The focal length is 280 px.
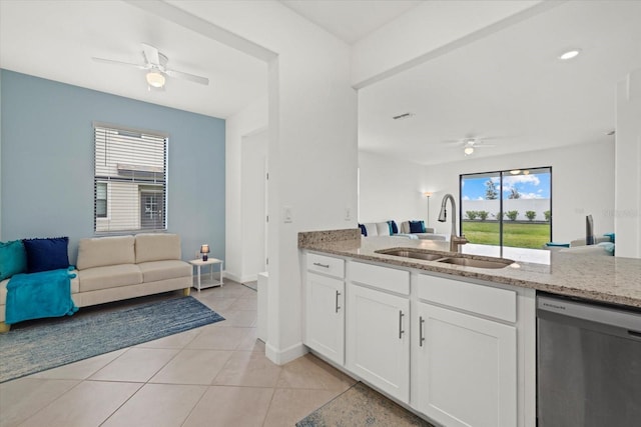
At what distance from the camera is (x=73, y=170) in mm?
3543

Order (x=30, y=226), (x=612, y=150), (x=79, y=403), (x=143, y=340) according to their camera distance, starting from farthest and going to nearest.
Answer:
(x=612, y=150), (x=30, y=226), (x=143, y=340), (x=79, y=403)

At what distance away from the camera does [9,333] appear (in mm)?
2648

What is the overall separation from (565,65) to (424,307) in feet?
10.2

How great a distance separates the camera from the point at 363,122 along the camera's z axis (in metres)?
4.76

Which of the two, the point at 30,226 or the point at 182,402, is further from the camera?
the point at 30,226

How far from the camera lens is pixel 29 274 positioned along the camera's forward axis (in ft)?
9.80

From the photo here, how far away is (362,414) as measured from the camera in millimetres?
1607

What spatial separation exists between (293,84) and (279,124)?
0.36 metres

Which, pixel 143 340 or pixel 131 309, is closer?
pixel 143 340

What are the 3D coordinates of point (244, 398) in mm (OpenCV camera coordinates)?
(-473, 1158, 1763)

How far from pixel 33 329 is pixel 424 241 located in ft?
12.5

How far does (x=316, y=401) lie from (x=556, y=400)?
1210 mm

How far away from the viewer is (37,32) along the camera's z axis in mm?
2473

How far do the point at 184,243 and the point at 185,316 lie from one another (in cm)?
162

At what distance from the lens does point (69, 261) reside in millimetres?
3514

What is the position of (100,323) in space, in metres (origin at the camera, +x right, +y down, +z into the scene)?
(-2.26, 1.13, 2.90)

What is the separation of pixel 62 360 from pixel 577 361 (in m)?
3.23

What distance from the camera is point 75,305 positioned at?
3002 mm

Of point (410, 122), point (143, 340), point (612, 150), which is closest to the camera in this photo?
point (143, 340)

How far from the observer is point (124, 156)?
393 centimetres

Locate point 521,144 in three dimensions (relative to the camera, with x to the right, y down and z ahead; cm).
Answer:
(445, -153, 625)

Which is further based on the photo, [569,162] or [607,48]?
[569,162]
